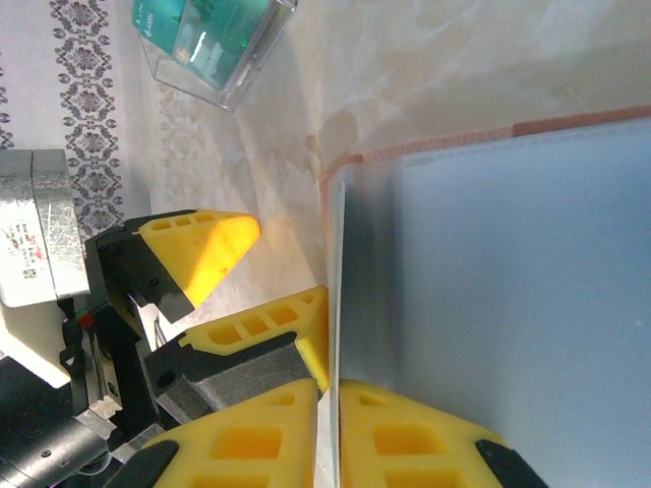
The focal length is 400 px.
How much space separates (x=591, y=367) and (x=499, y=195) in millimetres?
41

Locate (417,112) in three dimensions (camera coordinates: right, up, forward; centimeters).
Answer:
(2.8, 4.1, 12.1)

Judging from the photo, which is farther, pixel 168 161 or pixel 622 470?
pixel 168 161

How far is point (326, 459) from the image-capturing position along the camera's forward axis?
0.193 meters

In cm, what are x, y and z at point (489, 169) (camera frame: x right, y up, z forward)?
(4.0, 1.9, 9.7)

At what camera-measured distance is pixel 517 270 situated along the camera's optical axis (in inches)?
3.62

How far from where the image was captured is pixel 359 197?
0.144 metres

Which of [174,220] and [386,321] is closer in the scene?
[386,321]

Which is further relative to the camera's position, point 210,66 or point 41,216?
point 210,66

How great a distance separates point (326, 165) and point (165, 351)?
0.095 meters

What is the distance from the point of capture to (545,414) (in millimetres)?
90

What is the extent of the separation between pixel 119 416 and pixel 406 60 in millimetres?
160

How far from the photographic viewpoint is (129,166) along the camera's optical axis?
64.1cm

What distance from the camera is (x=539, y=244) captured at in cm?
8.7

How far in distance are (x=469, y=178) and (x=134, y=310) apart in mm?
162

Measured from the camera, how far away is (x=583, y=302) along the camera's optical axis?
8.0 cm

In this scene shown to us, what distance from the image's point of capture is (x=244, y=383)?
0.130m
